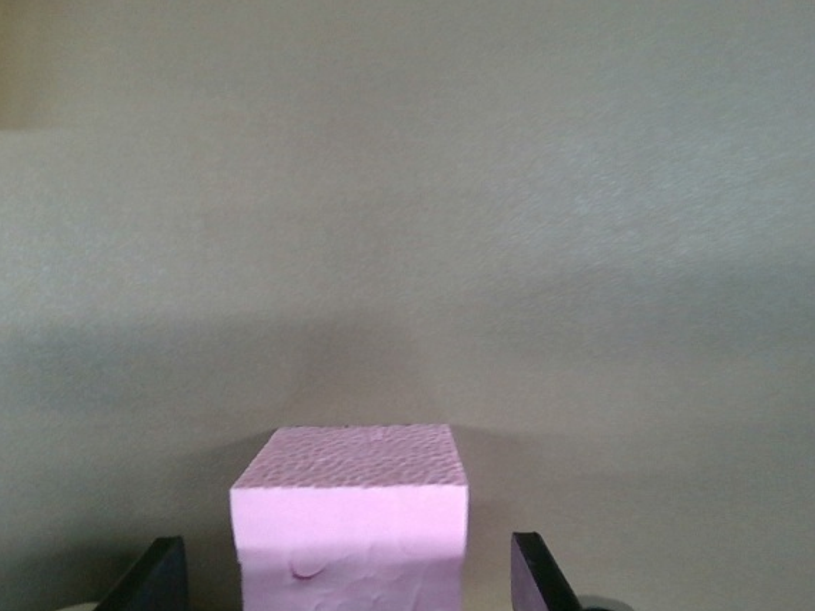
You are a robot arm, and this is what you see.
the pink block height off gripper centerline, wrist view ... Up: 22 millimetres
